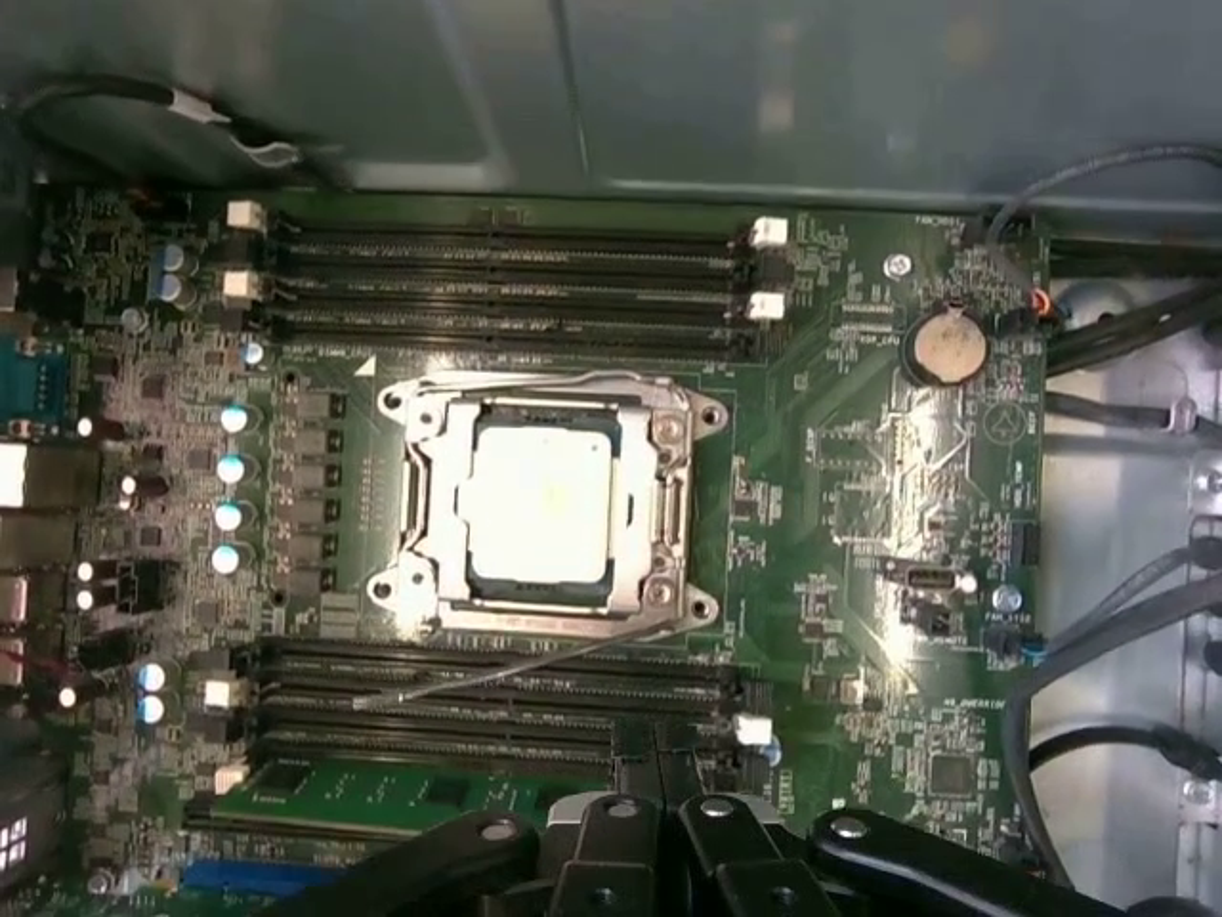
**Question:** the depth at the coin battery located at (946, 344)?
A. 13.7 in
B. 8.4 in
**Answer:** B

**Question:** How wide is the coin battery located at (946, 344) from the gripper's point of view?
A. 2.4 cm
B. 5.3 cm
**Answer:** A

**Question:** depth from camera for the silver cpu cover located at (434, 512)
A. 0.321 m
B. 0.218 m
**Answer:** B

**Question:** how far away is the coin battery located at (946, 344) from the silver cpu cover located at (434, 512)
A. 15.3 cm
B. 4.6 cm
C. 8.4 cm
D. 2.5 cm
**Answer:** A

